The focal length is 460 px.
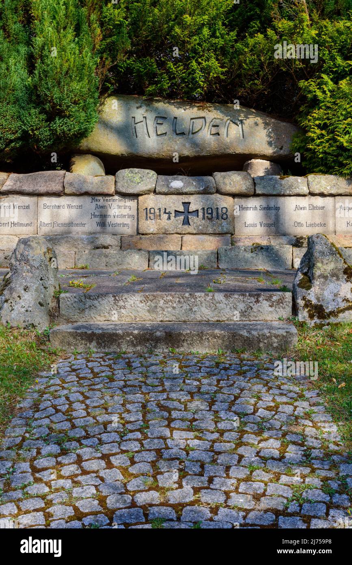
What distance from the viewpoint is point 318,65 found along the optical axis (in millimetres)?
8977

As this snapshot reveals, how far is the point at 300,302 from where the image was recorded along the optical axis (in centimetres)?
469

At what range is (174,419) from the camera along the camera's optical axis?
3.07 metres

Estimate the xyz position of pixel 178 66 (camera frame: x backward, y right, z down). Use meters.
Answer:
(-9.31, 0.05, -4.33)

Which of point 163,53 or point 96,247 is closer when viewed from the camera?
point 96,247

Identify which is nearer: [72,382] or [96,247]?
[72,382]

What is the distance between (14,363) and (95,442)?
1.46 metres

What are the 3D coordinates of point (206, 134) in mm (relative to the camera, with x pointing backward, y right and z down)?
(-9383, 616, -2995)

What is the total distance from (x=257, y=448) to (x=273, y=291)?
2508mm

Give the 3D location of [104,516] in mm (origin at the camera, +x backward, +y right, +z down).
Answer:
(-2152, -334, 1087)

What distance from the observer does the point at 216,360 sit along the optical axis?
4133 millimetres

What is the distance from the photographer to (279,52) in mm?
9008

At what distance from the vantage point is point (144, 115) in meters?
9.31

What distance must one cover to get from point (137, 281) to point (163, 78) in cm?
527

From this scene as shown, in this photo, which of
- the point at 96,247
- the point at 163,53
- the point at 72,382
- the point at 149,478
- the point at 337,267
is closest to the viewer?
the point at 149,478

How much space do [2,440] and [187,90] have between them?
829 centimetres

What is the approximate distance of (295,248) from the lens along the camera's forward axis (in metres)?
7.79

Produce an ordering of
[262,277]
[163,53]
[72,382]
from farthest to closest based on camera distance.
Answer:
[163,53] > [262,277] > [72,382]

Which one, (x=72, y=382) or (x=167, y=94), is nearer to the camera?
(x=72, y=382)

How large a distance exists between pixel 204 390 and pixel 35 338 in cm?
182

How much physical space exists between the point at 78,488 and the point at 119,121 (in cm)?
817

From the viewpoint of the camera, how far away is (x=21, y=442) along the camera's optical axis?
283 centimetres

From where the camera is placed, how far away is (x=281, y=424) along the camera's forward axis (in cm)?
304
